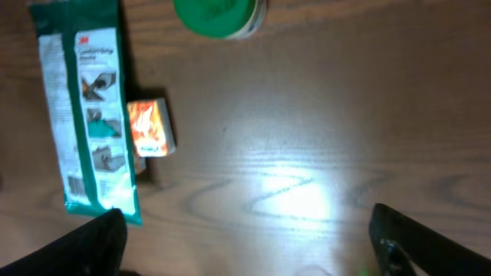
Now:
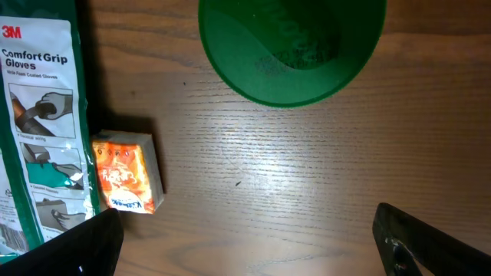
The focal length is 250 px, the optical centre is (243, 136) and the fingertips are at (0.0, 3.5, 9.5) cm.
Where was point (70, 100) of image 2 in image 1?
[114, 76]
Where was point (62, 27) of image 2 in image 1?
[111, 33]
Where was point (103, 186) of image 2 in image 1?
[134, 137]
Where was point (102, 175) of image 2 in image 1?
[133, 127]
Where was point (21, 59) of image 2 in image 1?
[87, 55]
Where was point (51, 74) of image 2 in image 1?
[103, 62]
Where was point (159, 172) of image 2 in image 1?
[171, 128]
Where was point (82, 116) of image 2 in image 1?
[121, 85]
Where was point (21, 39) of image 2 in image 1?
[88, 43]
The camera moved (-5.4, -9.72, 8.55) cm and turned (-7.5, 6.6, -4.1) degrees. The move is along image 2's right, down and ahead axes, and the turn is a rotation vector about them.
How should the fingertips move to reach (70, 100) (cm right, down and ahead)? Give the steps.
Match in image 1: (114, 76)
Lens distortion: small
Without the rotation = (114, 76) rotated by (7.5, -6.6, 4.1) degrees = (74, 23)
Parallax in y = 23 - 100 = -77 px
Pixels from centre = 23 - 136 = -113 px
Depth = (focal length * move down - pixels from centre * move ahead) / parallax = (250 * (-9.72) - (-113) * 8.55) / (-77) = (-2430 - (-966.15)) / (-77) = -1463.85 / (-77) = 19.0 cm
Right of the camera ≈ -13.3 cm
Down from the camera ≈ -2.8 cm
Offset = (right, down, depth) - fingertips = (-13.3, -2.8, 19.0) - (0.0, 3.5, 9.5) = (-13.3, -6.3, 9.5) cm
If I closed now, would that point be between the fingertips? no
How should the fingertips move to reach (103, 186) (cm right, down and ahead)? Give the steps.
Match in image 1: (134, 137)
Lens distortion: small
Without the rotation = (134, 137) rotated by (7.5, -6.6, 4.1) degrees = (98, 94)
Parallax in y = 94 - 186 = -92 px
Pixels from centre = 94 - 136 = -42 px
Depth = (focal length * move down - pixels from centre * move ahead) / parallax = (250 * (-9.72) - (-42) * 8.55) / (-92) = (-2430 - (-359.1)) / (-92) = -2070.9 / (-92) = 22.5 cm
Right of the camera = (x - centre x) * depth / focal length = (103 - 243) * 22.5 / 250 = -12.6 cm
Down from the camera = (y - centre y) * depth / focal length = (186 - 136) * 22.5 / 250 = 4.5 cm
Offset = (right, down, depth) - fingertips = (-12.6, 4.5, 22.5) - (0.0, 3.5, 9.5) = (-12.6, 1.0, 13.0) cm
If I closed now, would that point be between the fingertips? no
